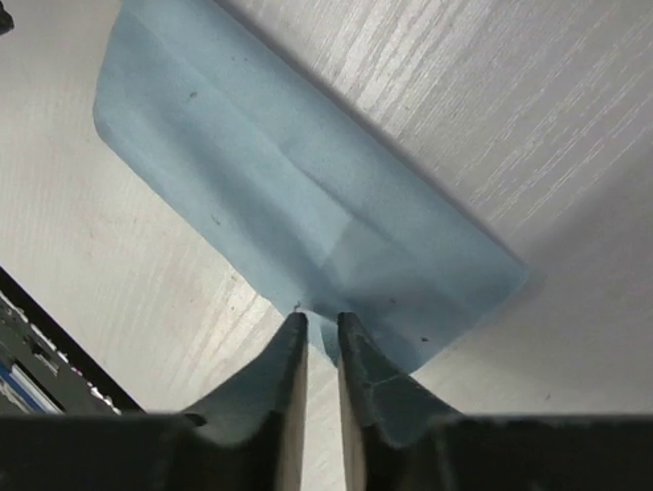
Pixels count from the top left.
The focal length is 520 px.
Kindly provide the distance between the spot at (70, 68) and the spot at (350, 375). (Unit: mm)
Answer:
147
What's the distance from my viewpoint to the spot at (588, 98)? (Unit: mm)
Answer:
103
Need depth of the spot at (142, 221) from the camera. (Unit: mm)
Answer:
188
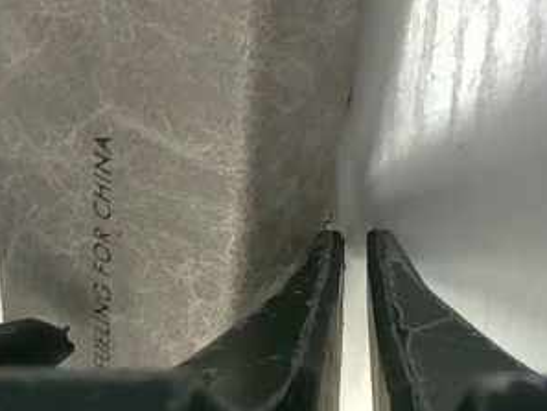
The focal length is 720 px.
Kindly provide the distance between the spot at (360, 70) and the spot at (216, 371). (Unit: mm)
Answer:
73
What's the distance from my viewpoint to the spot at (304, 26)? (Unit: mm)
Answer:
111
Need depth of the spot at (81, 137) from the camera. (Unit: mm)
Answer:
135
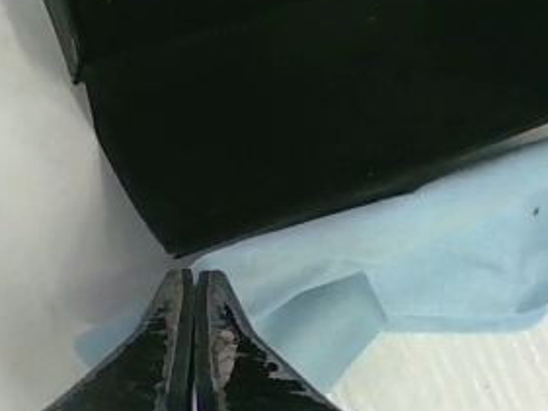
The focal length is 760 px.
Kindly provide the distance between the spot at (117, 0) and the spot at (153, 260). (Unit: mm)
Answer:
63
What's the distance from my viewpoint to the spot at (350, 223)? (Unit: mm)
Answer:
168
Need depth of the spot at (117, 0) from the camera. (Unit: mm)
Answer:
172
